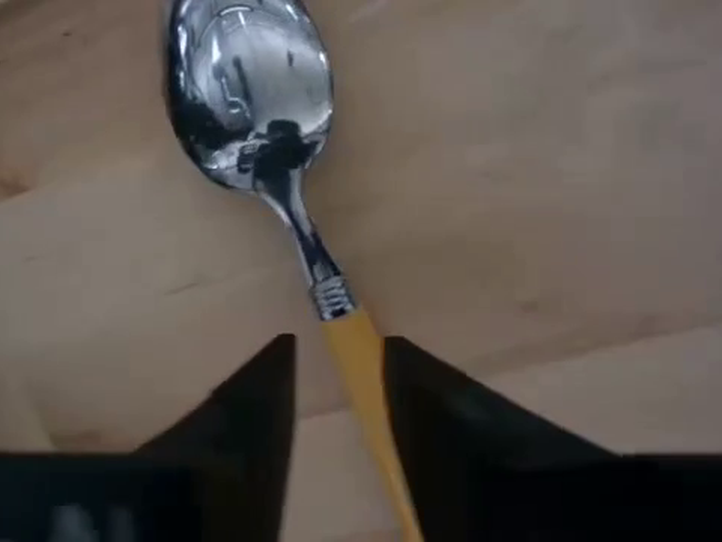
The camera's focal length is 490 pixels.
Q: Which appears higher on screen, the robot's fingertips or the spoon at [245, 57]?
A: the spoon at [245, 57]
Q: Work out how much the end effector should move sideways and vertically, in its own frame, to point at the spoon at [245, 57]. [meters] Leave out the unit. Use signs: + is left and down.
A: [0.024, -0.065]
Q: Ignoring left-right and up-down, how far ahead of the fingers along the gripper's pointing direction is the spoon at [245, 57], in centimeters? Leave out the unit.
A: 3.0
